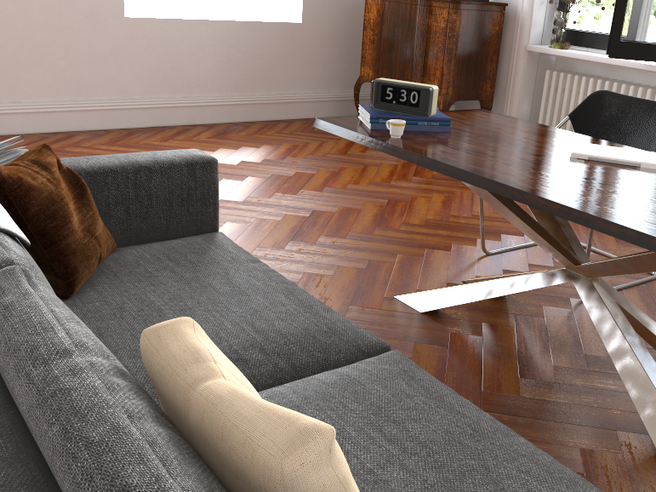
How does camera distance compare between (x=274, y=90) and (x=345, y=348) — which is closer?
(x=345, y=348)

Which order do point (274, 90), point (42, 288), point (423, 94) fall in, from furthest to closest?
point (274, 90) > point (423, 94) > point (42, 288)

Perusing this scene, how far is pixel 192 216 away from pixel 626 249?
2532mm

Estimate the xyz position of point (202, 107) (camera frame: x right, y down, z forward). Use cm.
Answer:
(-109, -120, 664)

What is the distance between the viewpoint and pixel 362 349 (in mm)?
2115

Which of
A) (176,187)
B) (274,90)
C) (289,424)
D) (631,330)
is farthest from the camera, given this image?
(274,90)

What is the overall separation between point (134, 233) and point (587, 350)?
1.82 meters

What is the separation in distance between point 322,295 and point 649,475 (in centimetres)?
158

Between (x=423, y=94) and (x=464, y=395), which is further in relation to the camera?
(x=423, y=94)

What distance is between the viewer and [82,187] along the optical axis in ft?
8.35

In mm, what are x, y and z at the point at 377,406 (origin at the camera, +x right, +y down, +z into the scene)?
(117, 380, 1777)

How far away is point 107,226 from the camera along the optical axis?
9.01ft

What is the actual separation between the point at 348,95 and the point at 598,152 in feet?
15.8

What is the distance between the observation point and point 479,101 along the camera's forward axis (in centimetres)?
635

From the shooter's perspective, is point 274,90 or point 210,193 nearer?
point 210,193

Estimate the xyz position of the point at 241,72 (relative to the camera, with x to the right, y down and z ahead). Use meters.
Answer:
(-0.77, -1.53, 6.76)

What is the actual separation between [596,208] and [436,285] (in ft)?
4.58

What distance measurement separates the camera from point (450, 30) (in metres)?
5.89

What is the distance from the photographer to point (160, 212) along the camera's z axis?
2.84 m

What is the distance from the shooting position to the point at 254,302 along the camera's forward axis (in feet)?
7.52

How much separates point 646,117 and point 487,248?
3.42 feet

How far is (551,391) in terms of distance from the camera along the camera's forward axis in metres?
2.65

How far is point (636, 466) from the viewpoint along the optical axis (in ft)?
7.38
